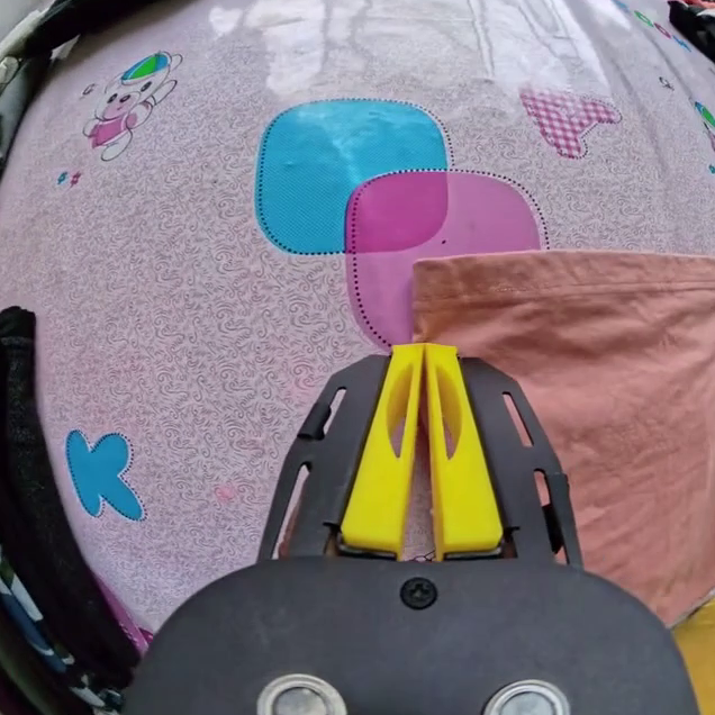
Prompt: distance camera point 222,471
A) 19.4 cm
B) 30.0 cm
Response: A)

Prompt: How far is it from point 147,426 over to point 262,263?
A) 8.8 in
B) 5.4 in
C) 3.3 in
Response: B)

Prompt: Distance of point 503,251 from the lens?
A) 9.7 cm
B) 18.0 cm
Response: B)

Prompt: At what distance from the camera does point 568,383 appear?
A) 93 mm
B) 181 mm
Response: B)

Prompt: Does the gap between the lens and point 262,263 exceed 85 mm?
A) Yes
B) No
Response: A)

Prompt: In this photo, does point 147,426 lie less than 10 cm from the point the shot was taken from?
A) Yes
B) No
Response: B)

